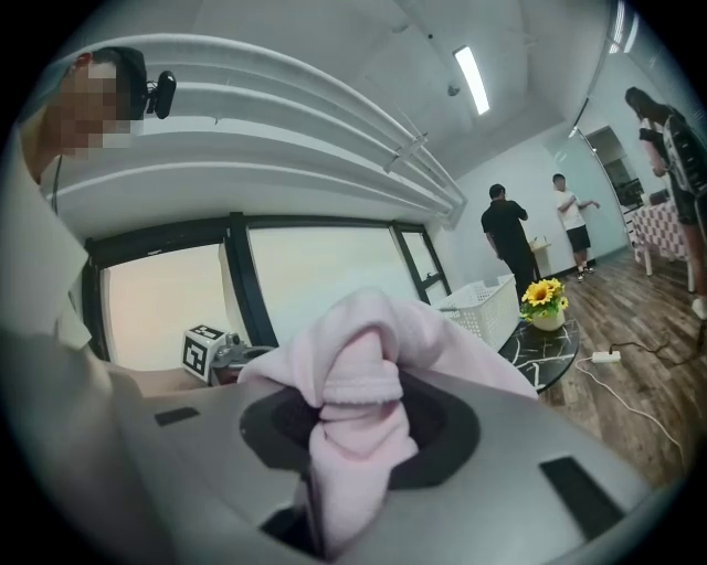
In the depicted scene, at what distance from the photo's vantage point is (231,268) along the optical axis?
77.8 centimetres

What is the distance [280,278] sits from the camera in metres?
0.99

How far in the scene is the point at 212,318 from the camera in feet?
2.23

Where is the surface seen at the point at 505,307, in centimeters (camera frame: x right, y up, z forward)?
(55.7, -10.2, 50.2)

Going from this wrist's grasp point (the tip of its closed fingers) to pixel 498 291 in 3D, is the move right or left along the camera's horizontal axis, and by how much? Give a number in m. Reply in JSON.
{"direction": "right", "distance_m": 0.514}

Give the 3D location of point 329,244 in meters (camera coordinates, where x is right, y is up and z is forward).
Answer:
(-0.227, 0.296, 1.335)

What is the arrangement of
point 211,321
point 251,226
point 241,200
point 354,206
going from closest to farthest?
point 211,321
point 241,200
point 251,226
point 354,206

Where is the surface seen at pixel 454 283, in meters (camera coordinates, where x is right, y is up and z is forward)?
(1.571, -0.043, 2.475)

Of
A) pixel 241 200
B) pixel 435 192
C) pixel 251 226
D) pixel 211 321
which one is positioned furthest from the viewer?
pixel 435 192

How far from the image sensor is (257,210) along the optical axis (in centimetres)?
90.3

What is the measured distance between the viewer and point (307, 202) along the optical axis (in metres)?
1.04

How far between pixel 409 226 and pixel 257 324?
2.17 metres

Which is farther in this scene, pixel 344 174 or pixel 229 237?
pixel 344 174

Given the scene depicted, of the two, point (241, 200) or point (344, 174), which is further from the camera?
point (344, 174)

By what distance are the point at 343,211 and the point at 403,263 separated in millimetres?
992

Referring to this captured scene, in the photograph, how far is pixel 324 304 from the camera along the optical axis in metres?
1.14

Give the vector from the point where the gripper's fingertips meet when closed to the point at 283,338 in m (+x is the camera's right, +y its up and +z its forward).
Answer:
(-0.422, -0.282, 0.783)

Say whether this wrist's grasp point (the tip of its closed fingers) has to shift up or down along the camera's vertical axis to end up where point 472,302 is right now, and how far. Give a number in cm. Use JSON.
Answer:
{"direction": "down", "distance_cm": 6.1}

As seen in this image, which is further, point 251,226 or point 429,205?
point 429,205

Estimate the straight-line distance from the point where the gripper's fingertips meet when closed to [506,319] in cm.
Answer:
70.0

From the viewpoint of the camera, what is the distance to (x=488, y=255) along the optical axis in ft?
9.20

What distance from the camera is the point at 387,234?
1932 millimetres

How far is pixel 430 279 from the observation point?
7.395 ft

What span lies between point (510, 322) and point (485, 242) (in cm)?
313.6

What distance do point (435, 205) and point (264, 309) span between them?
289.0cm

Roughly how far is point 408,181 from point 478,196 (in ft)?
6.76

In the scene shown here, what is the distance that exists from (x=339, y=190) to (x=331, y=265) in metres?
0.56
